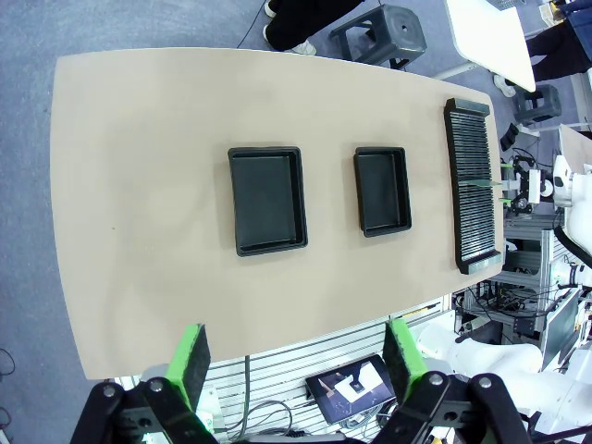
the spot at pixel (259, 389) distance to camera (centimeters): 78.7
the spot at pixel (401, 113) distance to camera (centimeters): 75.3
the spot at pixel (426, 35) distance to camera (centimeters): 196.4
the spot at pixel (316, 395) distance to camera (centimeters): 79.4
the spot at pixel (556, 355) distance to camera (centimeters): 154.0
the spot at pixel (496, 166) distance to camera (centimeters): 93.2
